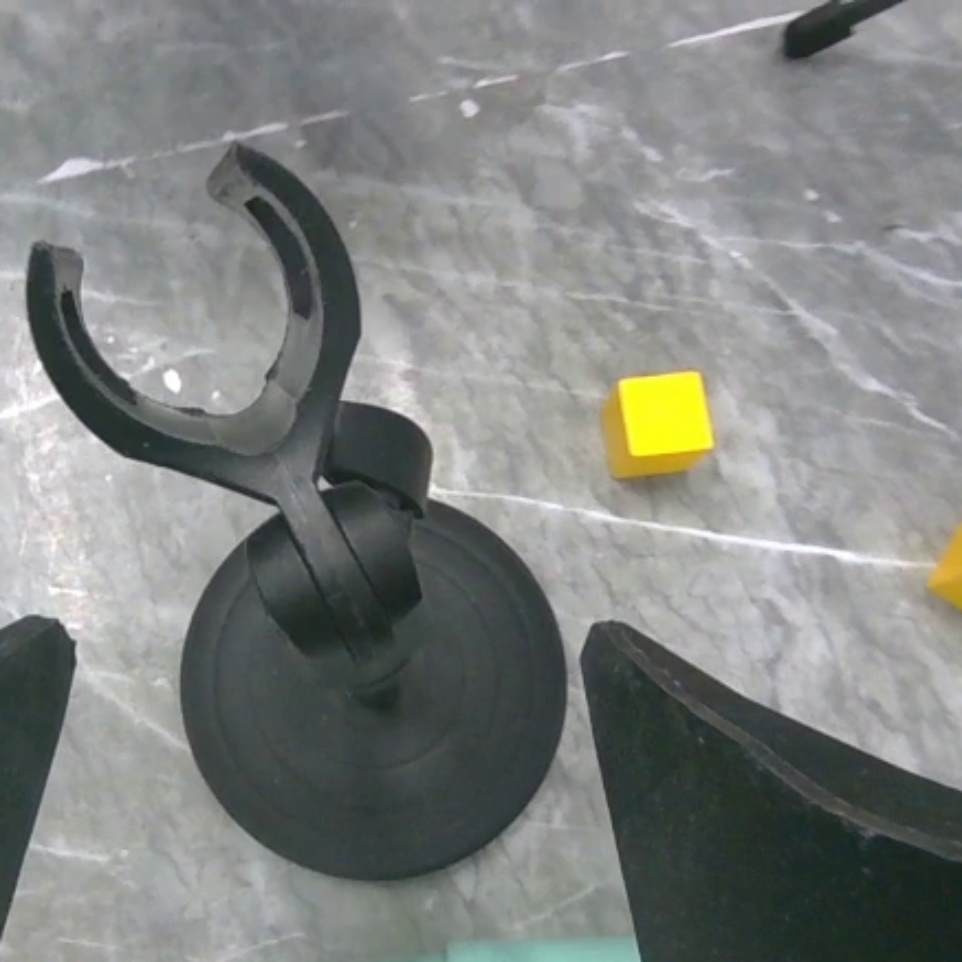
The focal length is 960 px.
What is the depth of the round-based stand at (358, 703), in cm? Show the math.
Actual size ≈ 11.2 cm
Endpoints: (190, 742), (564, 657)
Apparent size = √((564 − 190)² + (742 − 657)²) = 384 px
Depth = focal length × actual size ÷ apparent size = 960 × 11.2 ÷ 384 = 28.0 cm
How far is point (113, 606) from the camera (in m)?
0.30
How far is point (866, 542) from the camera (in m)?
0.30
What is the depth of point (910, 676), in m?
0.29
